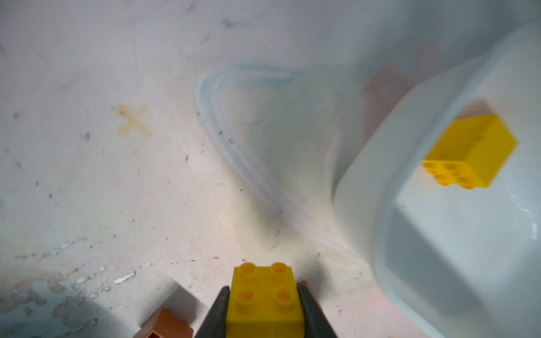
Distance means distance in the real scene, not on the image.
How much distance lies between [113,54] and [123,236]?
0.111 m

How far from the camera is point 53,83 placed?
115 millimetres

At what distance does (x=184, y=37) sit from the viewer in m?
0.122

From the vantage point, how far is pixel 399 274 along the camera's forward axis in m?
0.179

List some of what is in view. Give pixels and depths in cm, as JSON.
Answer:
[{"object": "yellow brick", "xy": [263, 295], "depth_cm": 8.0}, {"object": "brown brick", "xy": [163, 324], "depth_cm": 13.6}]

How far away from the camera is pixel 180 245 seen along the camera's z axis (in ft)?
0.470

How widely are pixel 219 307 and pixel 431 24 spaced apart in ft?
0.739

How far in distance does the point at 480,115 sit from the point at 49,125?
0.300m

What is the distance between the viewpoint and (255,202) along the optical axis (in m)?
0.148

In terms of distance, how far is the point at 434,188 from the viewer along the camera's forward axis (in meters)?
0.168

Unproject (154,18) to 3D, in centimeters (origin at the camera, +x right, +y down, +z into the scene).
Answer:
(-6.8, -9.7, 11.8)

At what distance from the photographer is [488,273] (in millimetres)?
200

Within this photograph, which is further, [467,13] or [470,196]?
[470,196]

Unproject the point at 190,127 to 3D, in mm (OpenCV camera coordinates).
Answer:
(-51, -37, 131)

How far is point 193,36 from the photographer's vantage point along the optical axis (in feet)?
0.403

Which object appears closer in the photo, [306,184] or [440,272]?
[306,184]

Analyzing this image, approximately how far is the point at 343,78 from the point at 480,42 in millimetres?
117
